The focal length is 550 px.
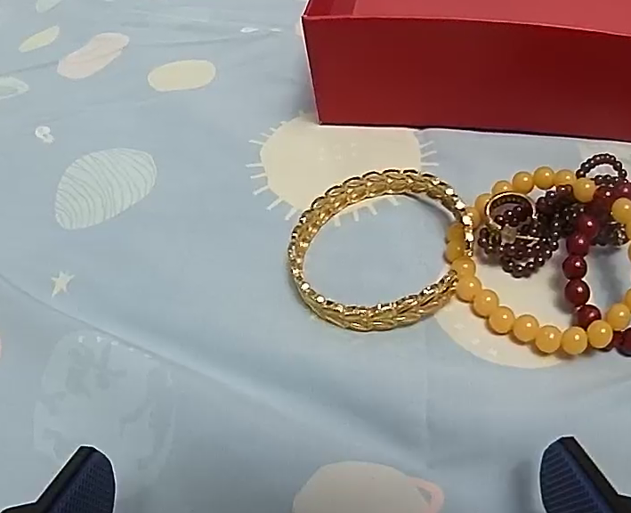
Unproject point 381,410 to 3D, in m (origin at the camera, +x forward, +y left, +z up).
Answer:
(0.138, -0.017, -0.040)

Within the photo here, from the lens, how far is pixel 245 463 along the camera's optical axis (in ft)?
0.432

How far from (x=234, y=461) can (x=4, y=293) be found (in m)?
0.114

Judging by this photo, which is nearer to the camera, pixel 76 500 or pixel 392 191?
pixel 76 500

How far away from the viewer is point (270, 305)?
0.536 ft

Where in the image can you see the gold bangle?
[378, 263]

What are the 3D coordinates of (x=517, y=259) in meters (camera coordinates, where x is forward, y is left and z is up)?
(0.160, -0.062, 0.000)

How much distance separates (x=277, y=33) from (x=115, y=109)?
0.310 feet

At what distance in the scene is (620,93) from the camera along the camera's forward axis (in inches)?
6.91

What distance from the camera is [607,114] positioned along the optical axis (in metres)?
0.185

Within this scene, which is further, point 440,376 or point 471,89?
point 471,89

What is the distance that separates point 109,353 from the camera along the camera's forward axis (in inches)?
6.24

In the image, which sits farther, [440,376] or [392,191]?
[392,191]

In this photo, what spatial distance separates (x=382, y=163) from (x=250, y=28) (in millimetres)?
139

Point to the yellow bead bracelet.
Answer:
(546, 280)

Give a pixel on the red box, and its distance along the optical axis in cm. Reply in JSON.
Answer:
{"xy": [572, 85], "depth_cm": 17.8}

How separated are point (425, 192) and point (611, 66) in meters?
0.085

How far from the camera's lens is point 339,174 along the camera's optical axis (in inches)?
7.77

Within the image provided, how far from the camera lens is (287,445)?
0.134 meters

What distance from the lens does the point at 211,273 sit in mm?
174
